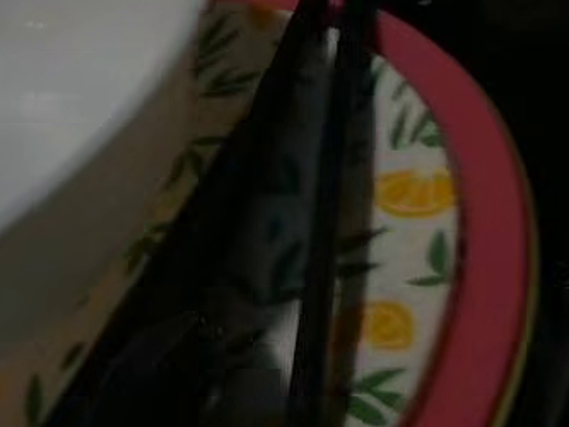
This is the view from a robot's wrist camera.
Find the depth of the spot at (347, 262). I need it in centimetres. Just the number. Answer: 13.5
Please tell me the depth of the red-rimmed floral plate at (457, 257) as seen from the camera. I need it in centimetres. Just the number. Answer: 12.6
